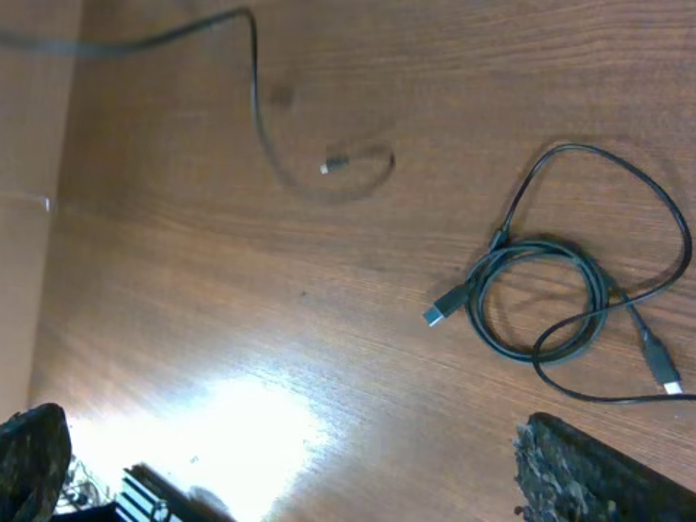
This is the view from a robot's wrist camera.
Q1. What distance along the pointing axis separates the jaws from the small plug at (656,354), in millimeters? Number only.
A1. 167

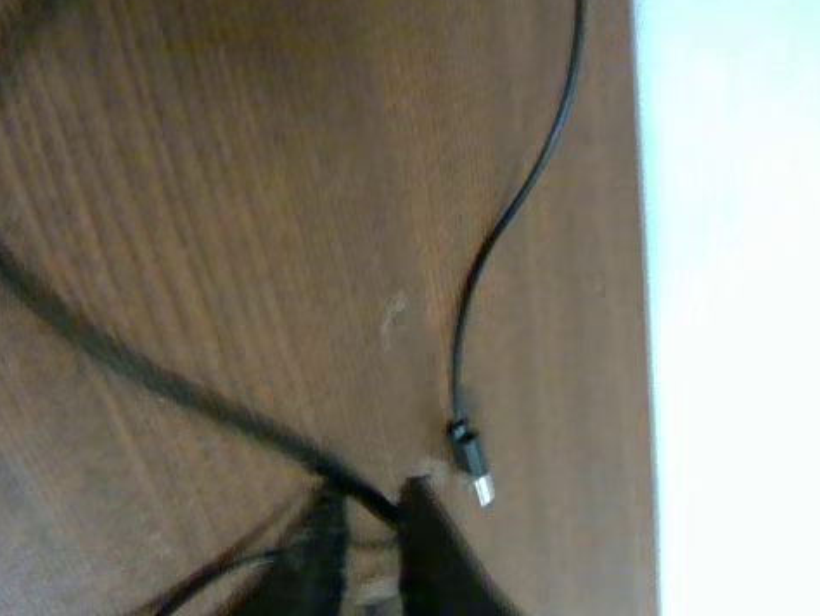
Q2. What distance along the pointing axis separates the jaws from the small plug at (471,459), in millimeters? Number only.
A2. 105

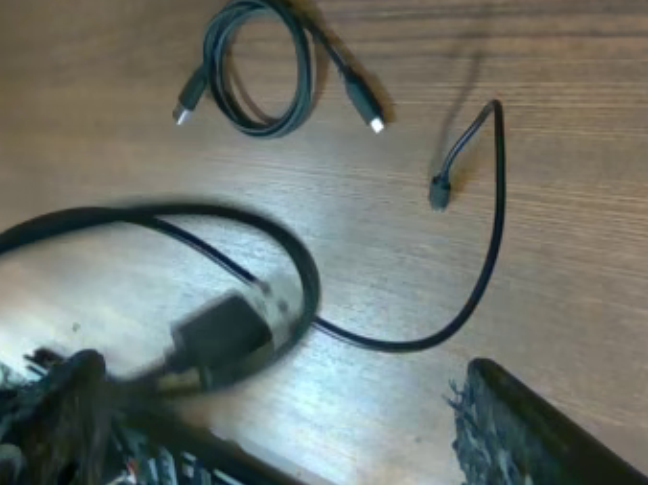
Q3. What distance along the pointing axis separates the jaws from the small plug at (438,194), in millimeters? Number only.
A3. 217

